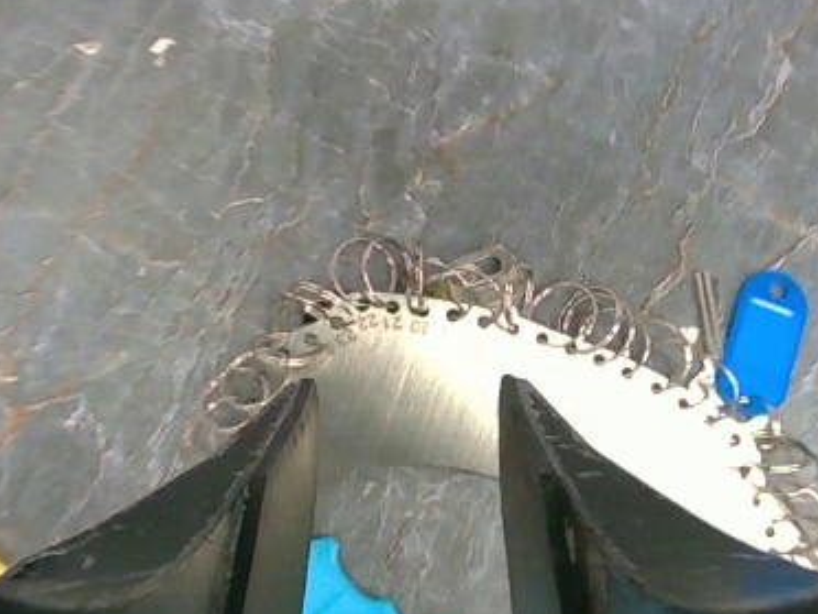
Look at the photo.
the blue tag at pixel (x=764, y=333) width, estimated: 2.3 cm.
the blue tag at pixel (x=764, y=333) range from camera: 27.5 cm.
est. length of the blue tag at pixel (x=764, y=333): 4.7 cm.
